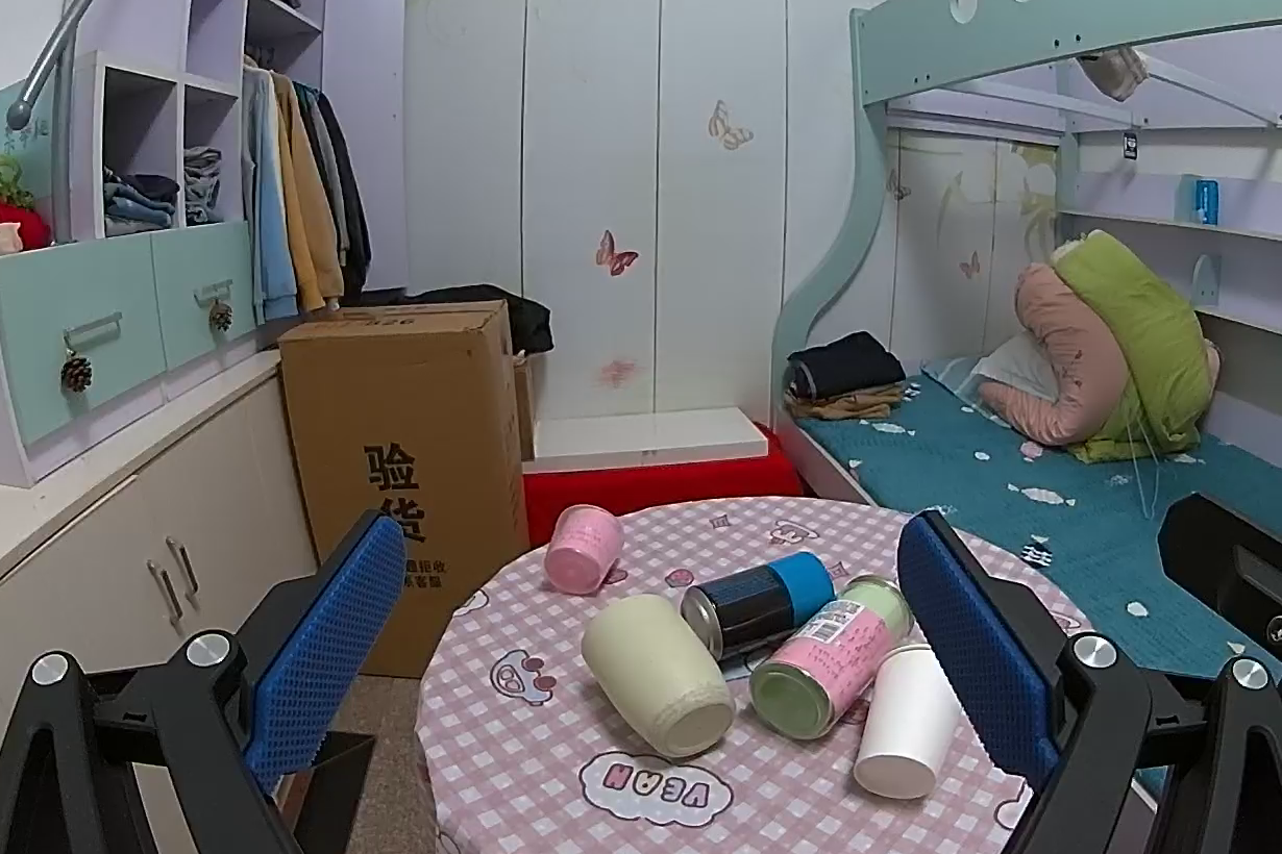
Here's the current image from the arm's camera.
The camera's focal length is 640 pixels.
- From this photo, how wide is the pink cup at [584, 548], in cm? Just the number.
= 6
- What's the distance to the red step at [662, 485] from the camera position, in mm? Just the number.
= 1611
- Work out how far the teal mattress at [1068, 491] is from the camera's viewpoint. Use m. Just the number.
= 1.21
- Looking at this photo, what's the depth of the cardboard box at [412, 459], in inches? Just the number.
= 46
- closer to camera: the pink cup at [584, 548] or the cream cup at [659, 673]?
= cream cup
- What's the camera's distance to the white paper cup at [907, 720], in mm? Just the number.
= 314
